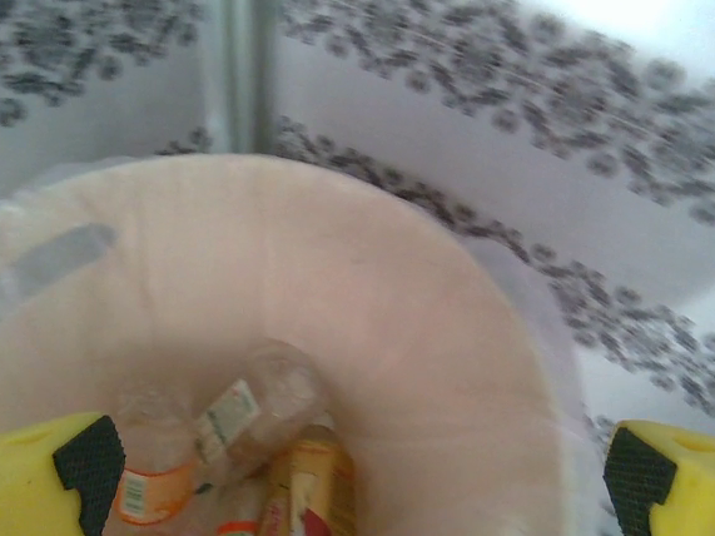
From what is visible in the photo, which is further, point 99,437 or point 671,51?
point 671,51

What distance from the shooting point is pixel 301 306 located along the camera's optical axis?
308 mm

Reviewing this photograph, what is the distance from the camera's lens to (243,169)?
0.25m

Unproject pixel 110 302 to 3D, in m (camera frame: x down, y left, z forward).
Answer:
(0.020, 0.141, 0.280)

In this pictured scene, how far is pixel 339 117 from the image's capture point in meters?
0.35

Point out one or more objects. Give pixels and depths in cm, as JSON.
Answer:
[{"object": "dropped bottles", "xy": [248, 415], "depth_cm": 33.5}, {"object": "bin", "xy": [380, 296], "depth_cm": 28.7}]

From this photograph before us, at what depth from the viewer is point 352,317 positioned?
305 mm

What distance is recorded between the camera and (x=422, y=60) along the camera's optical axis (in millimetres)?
295

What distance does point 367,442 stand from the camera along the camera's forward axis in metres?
0.35

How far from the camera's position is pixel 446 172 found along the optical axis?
0.34m

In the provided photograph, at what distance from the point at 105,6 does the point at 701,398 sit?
448 mm

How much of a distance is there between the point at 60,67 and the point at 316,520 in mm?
301

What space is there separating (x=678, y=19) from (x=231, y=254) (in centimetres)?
25.2

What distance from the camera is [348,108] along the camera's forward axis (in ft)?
1.13

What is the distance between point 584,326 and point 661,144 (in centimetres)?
15.0

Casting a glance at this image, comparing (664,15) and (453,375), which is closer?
(664,15)

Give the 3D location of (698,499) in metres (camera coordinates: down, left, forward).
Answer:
(0.033, -0.049, 0.071)

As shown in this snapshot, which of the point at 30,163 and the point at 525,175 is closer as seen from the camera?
the point at 30,163
